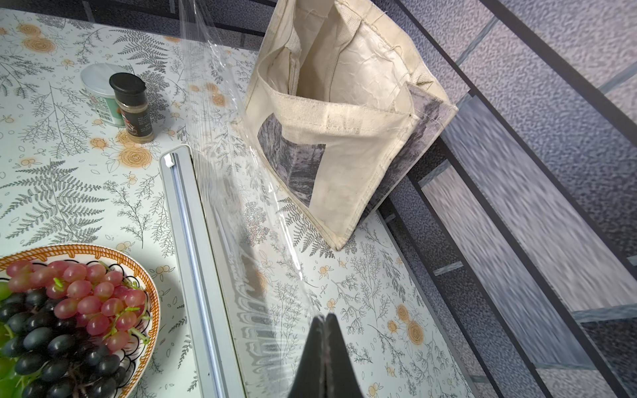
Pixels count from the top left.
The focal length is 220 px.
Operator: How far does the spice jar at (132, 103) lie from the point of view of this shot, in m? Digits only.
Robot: 0.343
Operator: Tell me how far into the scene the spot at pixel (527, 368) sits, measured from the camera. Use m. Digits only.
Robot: 0.392
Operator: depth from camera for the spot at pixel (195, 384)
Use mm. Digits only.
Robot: 286
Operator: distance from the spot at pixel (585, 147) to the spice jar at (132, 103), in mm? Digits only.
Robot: 653
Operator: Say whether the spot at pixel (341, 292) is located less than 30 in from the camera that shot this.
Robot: yes
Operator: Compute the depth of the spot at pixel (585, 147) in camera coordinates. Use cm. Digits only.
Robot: 29.9
